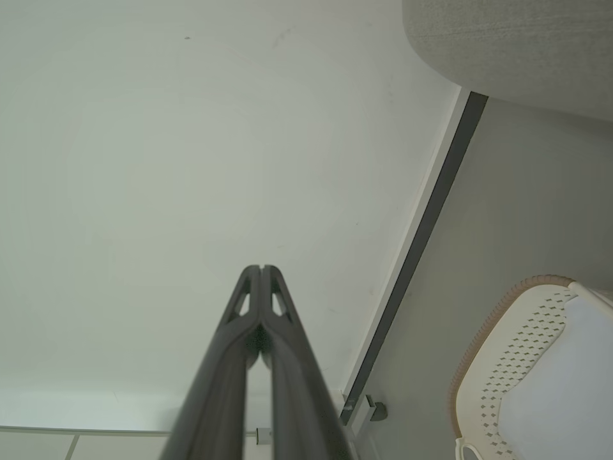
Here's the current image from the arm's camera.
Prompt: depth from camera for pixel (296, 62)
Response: Roughly 590 millimeters from the viewpoint.

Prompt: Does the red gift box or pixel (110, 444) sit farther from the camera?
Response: I can't spot any red gift box.

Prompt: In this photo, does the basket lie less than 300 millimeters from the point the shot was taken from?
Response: no

